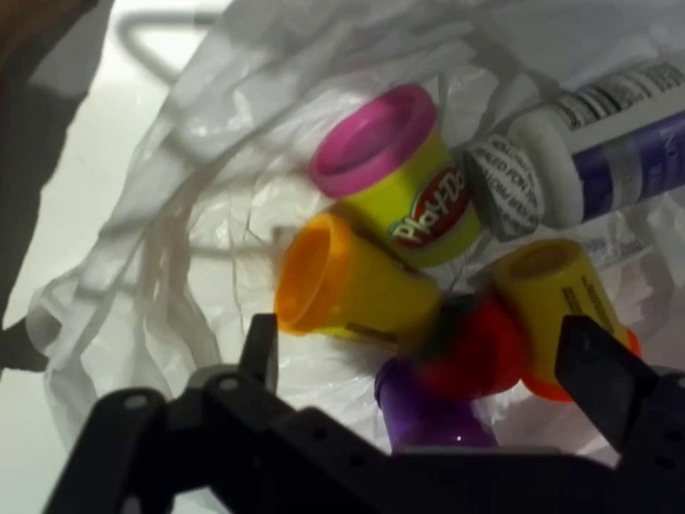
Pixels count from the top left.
> What is the distance between the camera and the spot at pixel (31, 325)?
About 22.0 centimetres
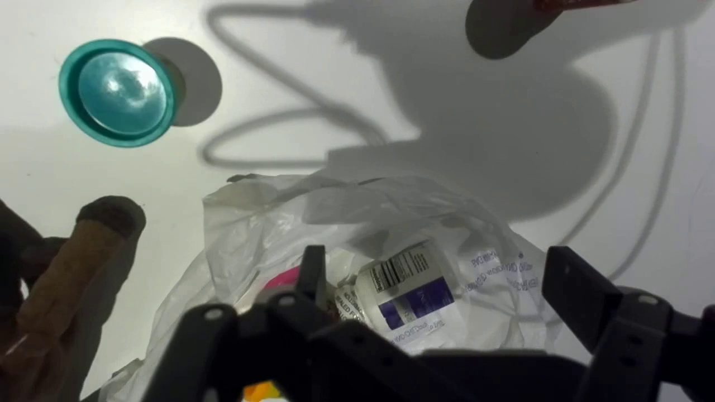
> What is the distance between the camera and the spot at pixel (180, 381)?
About 8.4 centimetres
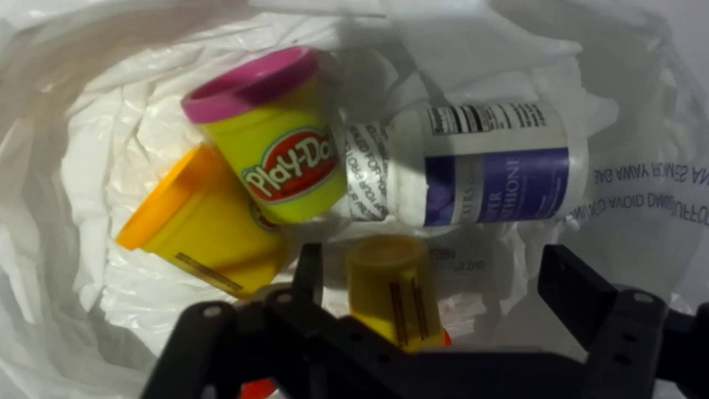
> What is the distance between the camera and the spot at pixel (549, 379)?
About 8.7 centimetres
